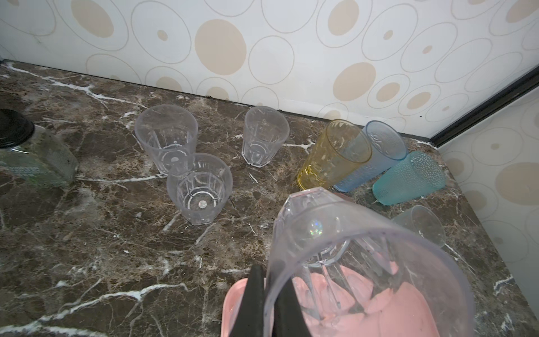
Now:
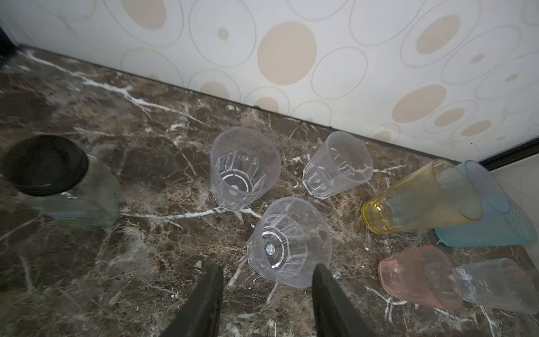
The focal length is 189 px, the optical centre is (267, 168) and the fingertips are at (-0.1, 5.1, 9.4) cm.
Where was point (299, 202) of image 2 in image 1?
[211, 156]
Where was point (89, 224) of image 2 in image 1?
[49, 183]
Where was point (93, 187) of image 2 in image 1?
[41, 148]
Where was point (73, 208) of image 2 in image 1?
[27, 163]
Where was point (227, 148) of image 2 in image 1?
[155, 122]
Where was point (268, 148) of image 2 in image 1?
[189, 120]
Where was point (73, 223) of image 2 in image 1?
[35, 182]
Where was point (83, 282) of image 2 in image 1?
[44, 224]
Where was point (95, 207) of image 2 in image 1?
[45, 164]
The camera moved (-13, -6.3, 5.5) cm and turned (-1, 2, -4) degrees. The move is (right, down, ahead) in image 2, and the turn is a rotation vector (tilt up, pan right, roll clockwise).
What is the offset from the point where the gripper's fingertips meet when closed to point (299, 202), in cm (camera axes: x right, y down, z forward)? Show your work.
Match in image 1: (211, 156)
Lens distortion: small
Without the rotation = (211, 156) rotated by (1, -2, 4) degrees = (205, 148)
Parallax in x = 205 − 299 = -94 px
Pixels from centre = 205 − 267 = -62 px
Depth = (focal length × move right − pixels from centre × move ahead) ÷ parallax = (189 × (-13) − (-62) × 5.5) ÷ (-94) = (-2457 − (-341)) ÷ (-94) = -2116 ÷ (-94) = 22.5 cm
Right of the camera ≈ 3.8 cm
Down from the camera ≈ 3.7 cm
Offset = (right, down, depth) − fingertips = (3.8, 3.7, 22.5) − (-0.1, 5.1, 9.4) = (3.9, -1.4, 13.1) cm
Between the fingers? no
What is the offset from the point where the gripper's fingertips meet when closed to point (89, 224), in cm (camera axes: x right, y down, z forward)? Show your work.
Match in image 1: (49, 183)
Lens distortion: small
Without the rotation = (49, 183) rotated by (1, -2, 4) degrees = (33, 164)
Parallax in y = 164 − 224 = -60 px
Pixels from centre = 164 − 168 = -4 px
Depth = (focal length × move down − pixels from centre × move ahead) ÷ parallax = (189 × (-6.3) − (-4) × 5.5) ÷ (-60) = (-1190.7 − (-22)) ÷ (-60) = -1168.7 ÷ (-60) = 19.5 cm
Right of the camera ≈ -18.4 cm
Down from the camera ≈ 5.4 cm
Offset = (right, down, depth) − fingertips = (-18.4, 5.4, 19.5) − (-0.1, 5.1, 9.4) = (-18.3, 0.3, 10.1) cm
Between the fingers? no
